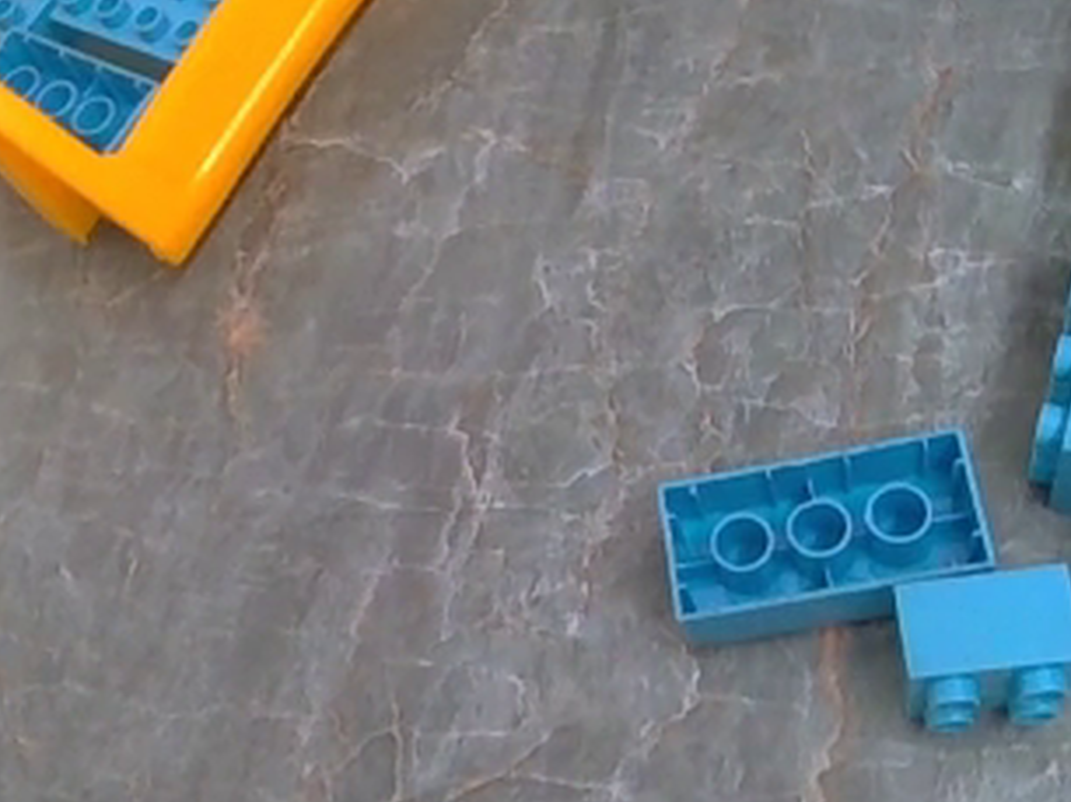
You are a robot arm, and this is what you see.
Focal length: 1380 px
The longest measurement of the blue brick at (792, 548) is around 2.5 inches.
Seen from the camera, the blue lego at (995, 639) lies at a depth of 10.2 inches.
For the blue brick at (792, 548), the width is 1.4 inches.
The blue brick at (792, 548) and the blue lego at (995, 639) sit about 1.8 inches from each other.
